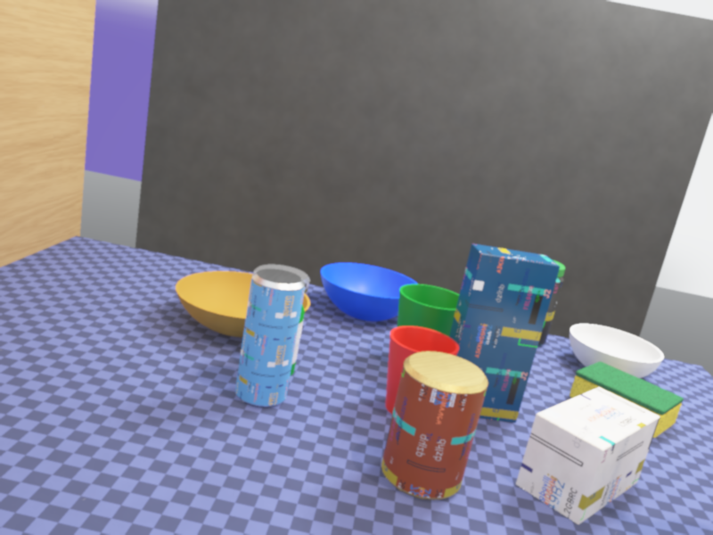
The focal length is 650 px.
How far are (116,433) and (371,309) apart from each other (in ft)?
1.386

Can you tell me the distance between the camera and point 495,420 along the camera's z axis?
0.728m

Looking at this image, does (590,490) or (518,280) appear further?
(518,280)

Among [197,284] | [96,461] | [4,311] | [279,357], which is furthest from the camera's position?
[197,284]

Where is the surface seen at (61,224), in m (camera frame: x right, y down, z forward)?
(-0.466, -0.068, 1.029)

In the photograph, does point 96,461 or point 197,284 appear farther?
point 197,284

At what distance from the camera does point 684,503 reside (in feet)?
2.082

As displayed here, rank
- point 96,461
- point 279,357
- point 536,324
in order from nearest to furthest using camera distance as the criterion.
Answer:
point 96,461, point 279,357, point 536,324

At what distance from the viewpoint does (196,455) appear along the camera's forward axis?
56.4 cm

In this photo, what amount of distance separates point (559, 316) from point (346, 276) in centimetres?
53.9

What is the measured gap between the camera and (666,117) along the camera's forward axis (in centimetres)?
121.9

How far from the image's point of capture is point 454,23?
121.4cm

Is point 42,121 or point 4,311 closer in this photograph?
point 4,311

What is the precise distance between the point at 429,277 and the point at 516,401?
0.637 m

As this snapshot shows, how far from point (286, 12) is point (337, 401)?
83.5 cm

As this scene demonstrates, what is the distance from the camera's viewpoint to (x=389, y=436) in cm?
57.6

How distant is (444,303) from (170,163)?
2.448 feet

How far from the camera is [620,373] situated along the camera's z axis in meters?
0.838

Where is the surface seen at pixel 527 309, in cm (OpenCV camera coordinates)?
(18.1, 4.5, 69.1)

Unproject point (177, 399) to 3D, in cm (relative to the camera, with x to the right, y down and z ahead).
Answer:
(-17.7, 13.1, 64.7)

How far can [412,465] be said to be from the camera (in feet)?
1.817

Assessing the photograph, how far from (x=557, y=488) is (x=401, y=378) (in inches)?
6.80

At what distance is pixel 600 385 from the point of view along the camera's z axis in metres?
0.795
